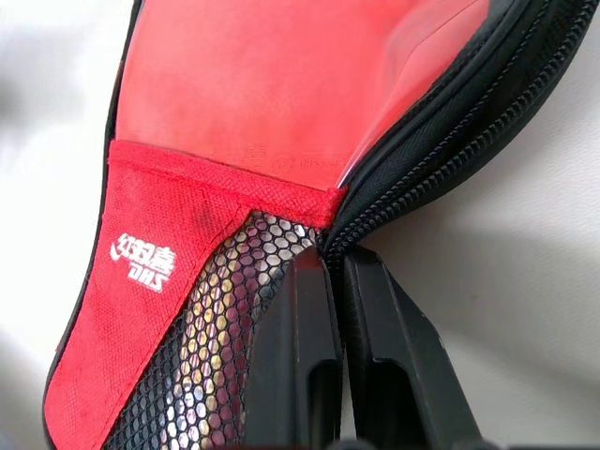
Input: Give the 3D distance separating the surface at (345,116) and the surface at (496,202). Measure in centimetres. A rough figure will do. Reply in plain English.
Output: Taking depth into account, the surface at (345,116) and the surface at (496,202) are 5 cm apart.
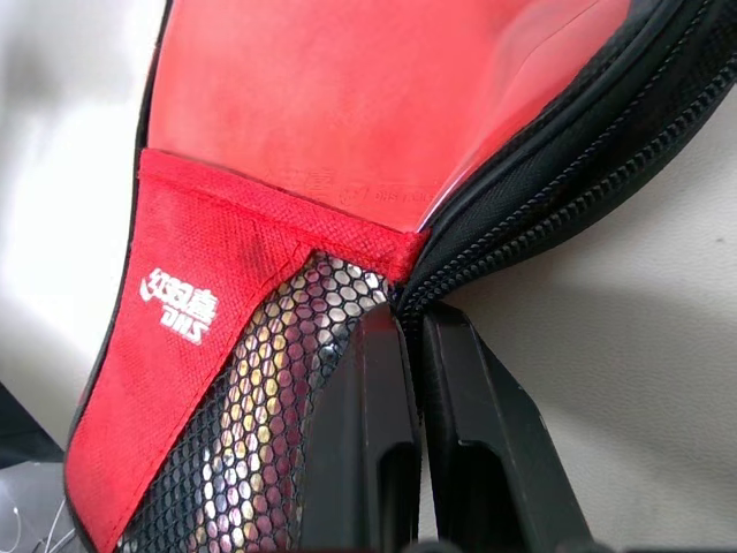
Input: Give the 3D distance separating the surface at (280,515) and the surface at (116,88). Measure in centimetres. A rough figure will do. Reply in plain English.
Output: Taking depth into account, the surface at (280,515) and the surface at (116,88) are 21 cm apart.
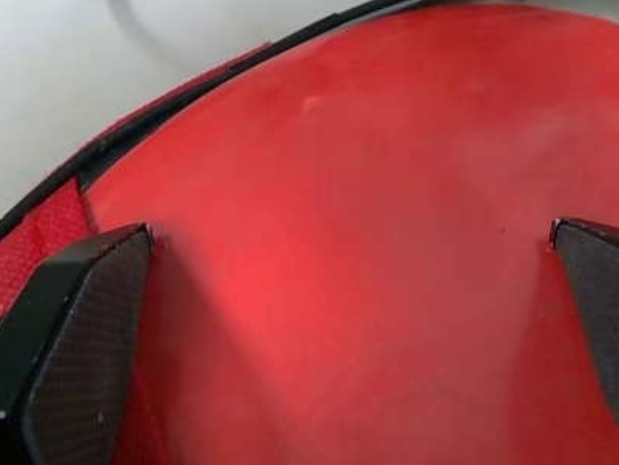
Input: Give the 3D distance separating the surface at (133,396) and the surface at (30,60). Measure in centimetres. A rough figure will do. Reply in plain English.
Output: Taking depth into account, the surface at (133,396) and the surface at (30,60) are 10 cm apart.
